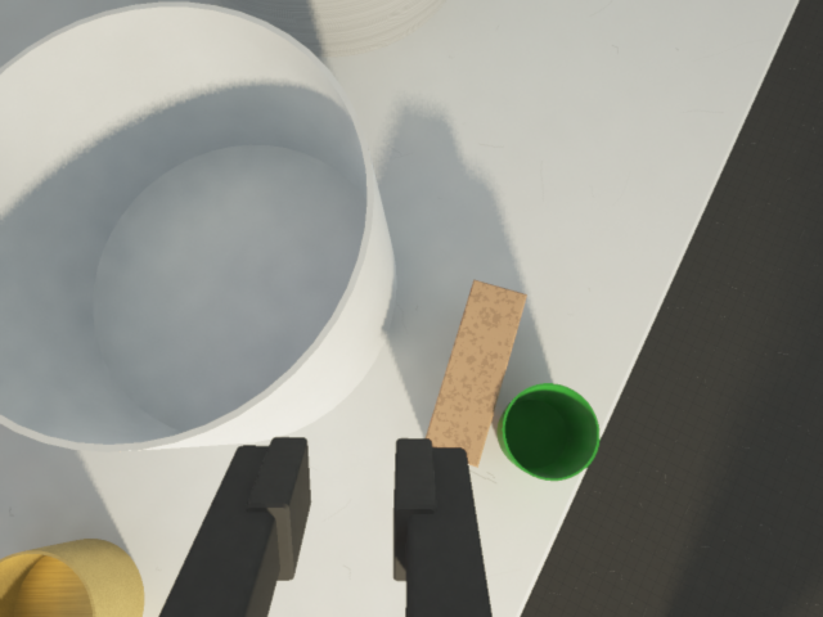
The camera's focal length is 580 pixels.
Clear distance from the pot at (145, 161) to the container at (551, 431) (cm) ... 7.1 cm
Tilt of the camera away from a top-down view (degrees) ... 14 deg
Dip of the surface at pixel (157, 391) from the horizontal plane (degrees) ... 0 deg
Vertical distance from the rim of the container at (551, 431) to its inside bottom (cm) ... 5.8 cm
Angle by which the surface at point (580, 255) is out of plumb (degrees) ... 90 deg
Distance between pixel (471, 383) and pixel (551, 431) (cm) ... 7.1 cm
